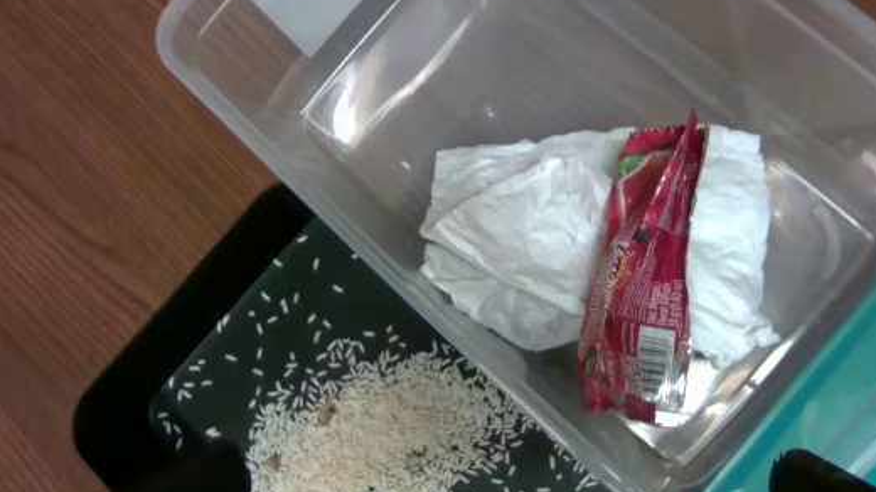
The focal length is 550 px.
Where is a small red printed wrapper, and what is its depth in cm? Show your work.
Pixel: (635, 327)
Edge pixels: (629, 416), (650, 130)
Apparent span = √((650 − 629)² + (416 − 130)²) = 287 px
Physical span ≈ 12.9 cm
Depth = focal length × physical span / apparent span = 550 × 12.9 / 287 = 24.7 cm
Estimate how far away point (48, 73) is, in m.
0.350
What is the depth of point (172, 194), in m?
0.333
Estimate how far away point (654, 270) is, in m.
0.244
